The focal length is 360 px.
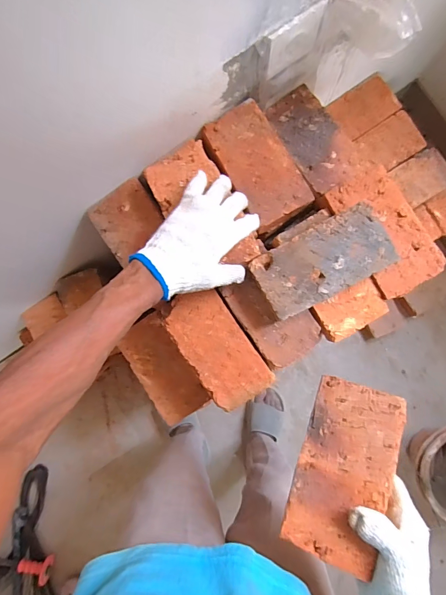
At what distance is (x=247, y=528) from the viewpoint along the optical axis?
55.9 centimetres

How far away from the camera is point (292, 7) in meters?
0.437

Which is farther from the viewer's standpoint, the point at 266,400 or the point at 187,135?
the point at 266,400

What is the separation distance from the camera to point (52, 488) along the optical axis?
1107 mm

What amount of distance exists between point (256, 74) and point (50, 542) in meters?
1.321

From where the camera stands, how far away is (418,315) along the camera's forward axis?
1.058 metres

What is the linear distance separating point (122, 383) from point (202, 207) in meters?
0.822

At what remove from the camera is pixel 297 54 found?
0.515 metres

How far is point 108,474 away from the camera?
3.682 feet

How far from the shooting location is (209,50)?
0.412m

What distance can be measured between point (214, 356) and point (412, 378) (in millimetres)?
787

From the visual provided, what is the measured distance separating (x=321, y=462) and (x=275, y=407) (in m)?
0.683

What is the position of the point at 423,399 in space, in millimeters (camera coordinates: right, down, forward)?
(597, 303, 1061)

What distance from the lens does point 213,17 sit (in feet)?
1.203

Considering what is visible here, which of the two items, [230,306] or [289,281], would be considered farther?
[230,306]

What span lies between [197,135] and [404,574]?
0.601 metres

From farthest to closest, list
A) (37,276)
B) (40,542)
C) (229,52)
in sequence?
1. (40,542)
2. (37,276)
3. (229,52)

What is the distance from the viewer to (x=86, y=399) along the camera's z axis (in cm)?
112.3

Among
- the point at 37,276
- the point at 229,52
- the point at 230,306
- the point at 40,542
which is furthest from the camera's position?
the point at 40,542

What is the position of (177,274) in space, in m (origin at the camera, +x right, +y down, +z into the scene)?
(-0.053, -0.026, 0.417)

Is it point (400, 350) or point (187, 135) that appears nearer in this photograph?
point (187, 135)

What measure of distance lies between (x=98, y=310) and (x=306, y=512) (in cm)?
31.4

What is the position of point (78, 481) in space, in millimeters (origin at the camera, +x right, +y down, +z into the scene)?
(-452, 573, 1112)
